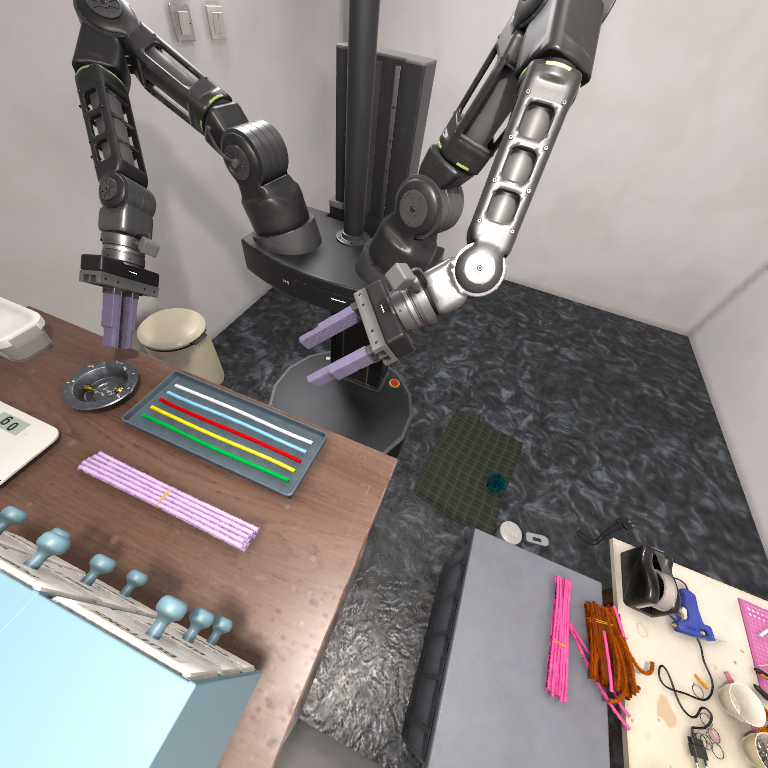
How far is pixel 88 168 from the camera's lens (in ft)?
3.368

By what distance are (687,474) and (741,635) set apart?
991mm

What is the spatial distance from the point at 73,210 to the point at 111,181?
2.312ft

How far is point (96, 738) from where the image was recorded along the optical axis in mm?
125

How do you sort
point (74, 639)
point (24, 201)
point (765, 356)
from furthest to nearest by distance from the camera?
point (765, 356)
point (24, 201)
point (74, 639)

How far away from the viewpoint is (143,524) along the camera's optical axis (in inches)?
19.41

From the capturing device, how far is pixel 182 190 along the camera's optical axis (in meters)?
1.346

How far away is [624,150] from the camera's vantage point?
72.71 inches

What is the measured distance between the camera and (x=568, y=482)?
152.4 cm

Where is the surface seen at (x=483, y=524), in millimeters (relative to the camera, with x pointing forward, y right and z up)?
(1350, 407, -574)

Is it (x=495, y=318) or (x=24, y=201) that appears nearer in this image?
(x=24, y=201)

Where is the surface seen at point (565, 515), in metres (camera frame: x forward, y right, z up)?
(1.421, 0.780, -0.565)

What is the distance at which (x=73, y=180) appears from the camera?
100.2cm

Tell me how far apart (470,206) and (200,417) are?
236.6 cm

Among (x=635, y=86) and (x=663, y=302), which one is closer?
(x=635, y=86)

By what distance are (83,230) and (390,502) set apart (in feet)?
4.719

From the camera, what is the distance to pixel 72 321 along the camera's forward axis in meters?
1.138

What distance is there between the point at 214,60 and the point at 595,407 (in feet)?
7.764

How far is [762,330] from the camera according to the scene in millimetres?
1830

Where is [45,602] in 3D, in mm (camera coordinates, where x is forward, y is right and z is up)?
(148, -151, -98)

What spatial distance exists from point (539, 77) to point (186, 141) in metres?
1.451

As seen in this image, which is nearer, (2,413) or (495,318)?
(2,413)

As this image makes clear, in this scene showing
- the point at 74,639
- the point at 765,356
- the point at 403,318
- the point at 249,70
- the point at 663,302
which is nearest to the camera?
the point at 74,639
